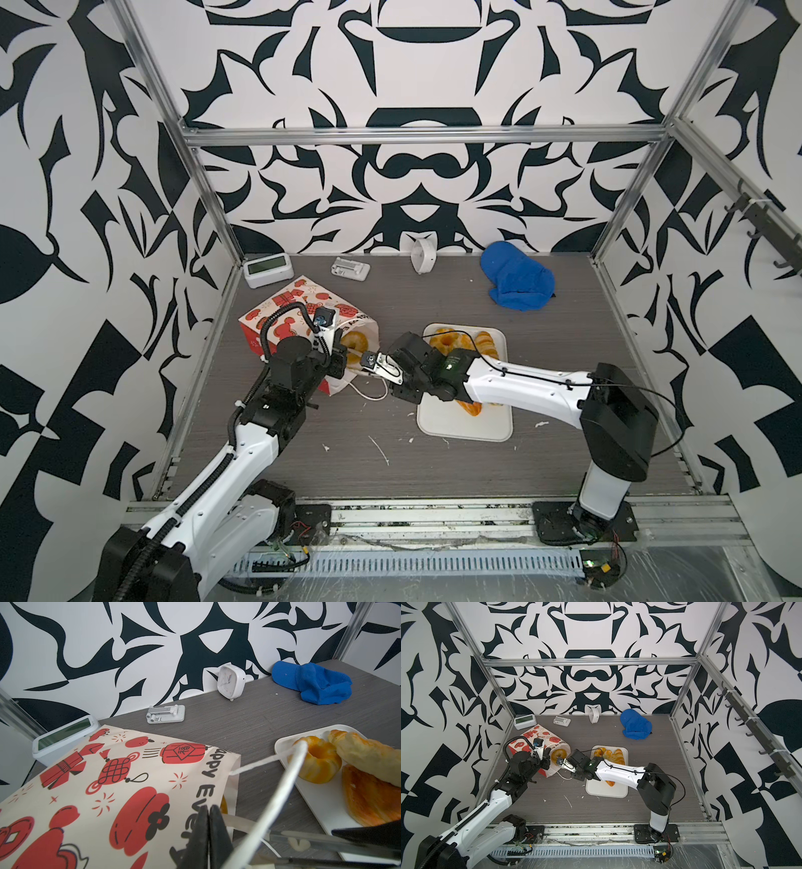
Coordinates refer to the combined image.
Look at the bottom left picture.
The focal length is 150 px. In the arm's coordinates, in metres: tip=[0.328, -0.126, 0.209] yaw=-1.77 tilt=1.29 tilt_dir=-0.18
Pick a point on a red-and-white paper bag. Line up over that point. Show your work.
Red-and-white paper bag: at (118, 778)
Where the gripper would land: (215, 865)
Gap right in the image ≈ -0.100 m
Gap up in the image ≈ 0.052 m
Image right, in the arm's axes = (cos(yaw), sin(yaw)) = (cos(-1.77), sin(-1.77)) = (-0.198, -0.980)
Image up, in the arm's axes = (-sin(yaw), cos(yaw)) = (0.980, -0.198)
Move = gap right · image right + gap up · image up = -0.100 · (-0.198, -0.980) + 0.052 · (0.980, -0.198) = (0.071, 0.088) m
New position = tip + move = (0.328, -0.126) + (0.071, 0.088) = (0.399, -0.038) m
Length of the move = √(0.071² + 0.088²) = 0.113 m
Lined up before the move (within 0.02 m)? 0.113 ≥ 0.02, so no
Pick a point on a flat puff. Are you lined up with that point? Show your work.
Flat puff: at (370, 802)
Where the gripper would land: (215, 865)
Gap right in the image ≈ 0.259 m
Gap up in the image ≈ 0.066 m
Image right, in the arm's axes = (cos(yaw), sin(yaw)) = (cos(-1.77), sin(-1.77)) = (-0.198, -0.980)
Image up, in the arm's axes = (-sin(yaw), cos(yaw)) = (0.980, -0.198)
Move = gap right · image right + gap up · image up = 0.259 · (-0.198, -0.980) + 0.066 · (0.980, -0.198) = (0.013, -0.267) m
New position = tip + move = (0.328, -0.126) + (0.013, -0.267) = (0.341, -0.393) m
Length of the move = √(0.013² + (-0.267)²) = 0.267 m
Lined up (within 0.02 m)? 0.267 ≥ 0.02, so no
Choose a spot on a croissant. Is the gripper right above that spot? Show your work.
Croissant: at (370, 756)
Where the gripper would land: (215, 865)
Gap right in the image ≈ 0.255 m
Gap up in the image ≈ 0.110 m
Image right, in the arm's axes = (cos(yaw), sin(yaw)) = (cos(-1.77), sin(-1.77)) = (-0.198, -0.980)
Image up, in the arm's axes = (-sin(yaw), cos(yaw)) = (0.980, -0.198)
Move = gap right · image right + gap up · image up = 0.255 · (-0.198, -0.980) + 0.110 · (0.980, -0.198) = (0.057, -0.272) m
New position = tip + move = (0.328, -0.126) + (0.057, -0.272) = (0.385, -0.398) m
Length of the move = √(0.057² + (-0.272)²) = 0.278 m
Lined up (within 0.02 m)? 0.278 ≥ 0.02, so no
